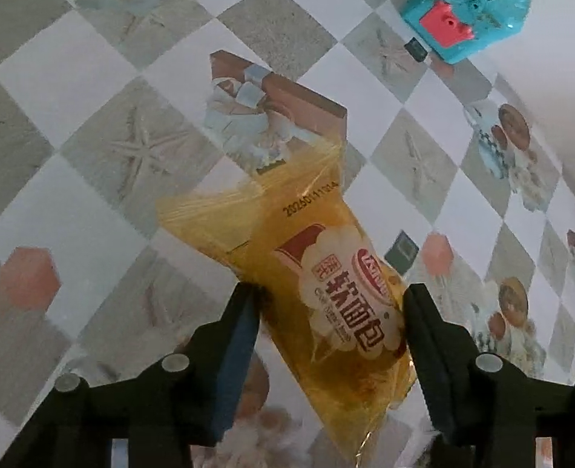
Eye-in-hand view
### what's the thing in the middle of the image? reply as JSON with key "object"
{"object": "shiny orange-yellow food packet"}

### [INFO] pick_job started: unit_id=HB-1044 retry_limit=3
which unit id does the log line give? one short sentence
The unit id is HB-1044.

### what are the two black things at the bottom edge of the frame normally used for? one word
Gripping

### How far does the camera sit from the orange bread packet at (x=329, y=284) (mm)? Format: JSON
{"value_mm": 103}

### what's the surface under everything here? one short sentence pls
It's a shiny grey and white checked covering with a printed pattern.

